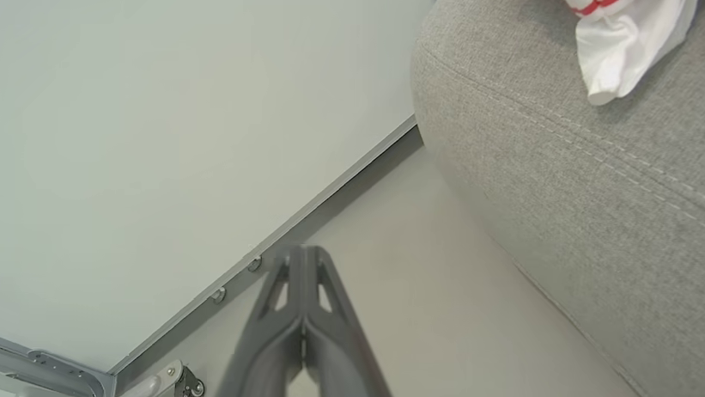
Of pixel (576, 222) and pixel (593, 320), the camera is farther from pixel (593, 320).
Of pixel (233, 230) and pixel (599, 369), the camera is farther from pixel (233, 230).
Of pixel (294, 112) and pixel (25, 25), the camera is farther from pixel (294, 112).
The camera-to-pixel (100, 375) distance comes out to 79.6cm.
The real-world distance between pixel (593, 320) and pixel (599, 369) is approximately 22.3cm.
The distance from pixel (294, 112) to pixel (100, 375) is 68.4cm.
